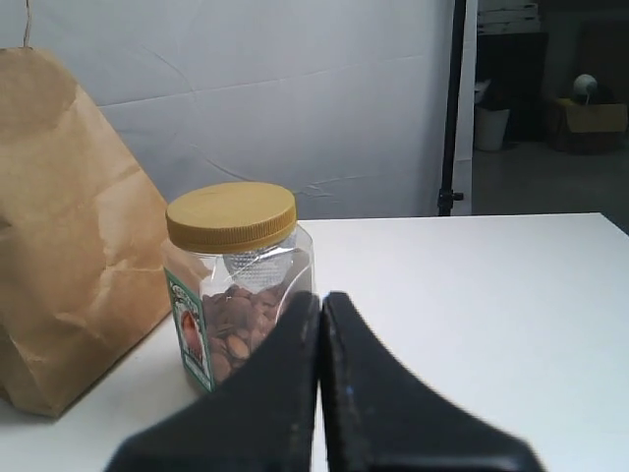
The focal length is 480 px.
pixel column 113, row 301 z distance from camera (millimeters): 425
pixel column 151, row 310 z distance from camera (millimeters): 470
pixel column 22, row 283 z distance from camera (millimeters): 357
pixel column 348, row 336 z distance from camera (millimeters): 92
pixel column 345, row 107 z distance from camera (millimeters): 869
pixel column 143, row 82 z distance from camera (millimeters): 860
